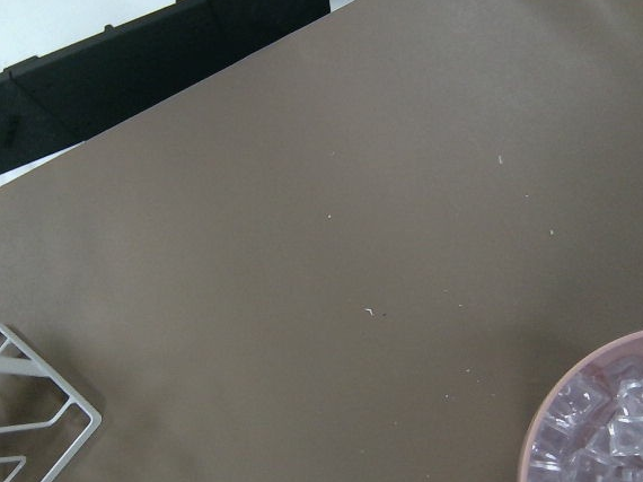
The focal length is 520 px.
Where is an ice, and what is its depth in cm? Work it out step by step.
Location: (633, 434)
Endpoints: (633, 417), (633, 455)
Span in pixels = 455 - 417 = 38 px
Actual span: about 2.3 cm
Distance from the camera = focal length * actual span / span in pixels = 520 * 2.3 / 38 = 31.5 cm
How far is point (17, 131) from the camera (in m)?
0.51
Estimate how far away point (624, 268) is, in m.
0.40
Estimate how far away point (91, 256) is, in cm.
45.7
